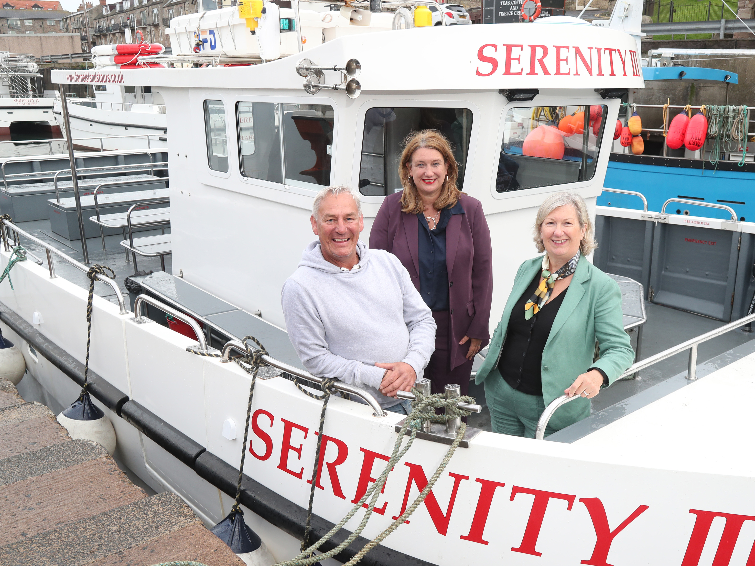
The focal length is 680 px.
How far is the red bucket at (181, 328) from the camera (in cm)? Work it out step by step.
Endpoints: (166, 314), (197, 339)
Physical size ≈ 29.2 cm
Size in the image = √((197 - 166)² + (339 - 314)²) = 40 px
Depth = focal length · physical size / size in the image = 680 · 29.2 / 40 = 496.4 cm
